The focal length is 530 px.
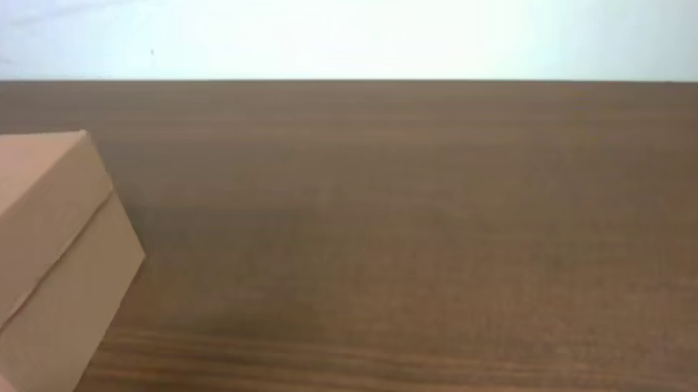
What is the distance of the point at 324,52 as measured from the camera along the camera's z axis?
24.18 inches

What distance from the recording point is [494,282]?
1.081ft

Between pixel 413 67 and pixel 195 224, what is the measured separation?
1.040 ft

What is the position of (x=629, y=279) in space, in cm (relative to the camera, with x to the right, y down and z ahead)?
(18.2, 5.4, 31.9)

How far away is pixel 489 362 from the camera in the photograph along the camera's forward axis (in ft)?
0.92

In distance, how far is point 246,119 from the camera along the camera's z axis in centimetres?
56.1

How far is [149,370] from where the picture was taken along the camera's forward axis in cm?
30.4

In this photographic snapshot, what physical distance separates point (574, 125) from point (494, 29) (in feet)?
0.48

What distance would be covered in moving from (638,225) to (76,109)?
0.57m

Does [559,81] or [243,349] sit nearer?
[243,349]

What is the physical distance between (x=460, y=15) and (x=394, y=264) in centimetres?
33.0

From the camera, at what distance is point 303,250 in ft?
1.24

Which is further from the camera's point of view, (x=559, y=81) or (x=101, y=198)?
(x=559, y=81)

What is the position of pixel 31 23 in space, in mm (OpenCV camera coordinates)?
(-360, -196, 658)

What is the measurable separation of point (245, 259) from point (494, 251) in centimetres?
17.3

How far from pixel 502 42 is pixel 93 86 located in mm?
478

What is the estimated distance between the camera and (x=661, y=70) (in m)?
0.55

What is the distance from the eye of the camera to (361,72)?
62.0cm

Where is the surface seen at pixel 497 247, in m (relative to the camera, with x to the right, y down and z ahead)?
(0.105, 0.036, 0.357)

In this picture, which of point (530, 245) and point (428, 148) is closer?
point (530, 245)

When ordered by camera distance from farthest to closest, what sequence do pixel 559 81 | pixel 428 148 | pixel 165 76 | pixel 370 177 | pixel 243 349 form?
pixel 165 76
pixel 559 81
pixel 428 148
pixel 370 177
pixel 243 349

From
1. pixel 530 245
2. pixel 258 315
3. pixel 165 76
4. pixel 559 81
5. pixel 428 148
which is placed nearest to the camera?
pixel 258 315

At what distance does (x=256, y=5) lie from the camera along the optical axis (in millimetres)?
599
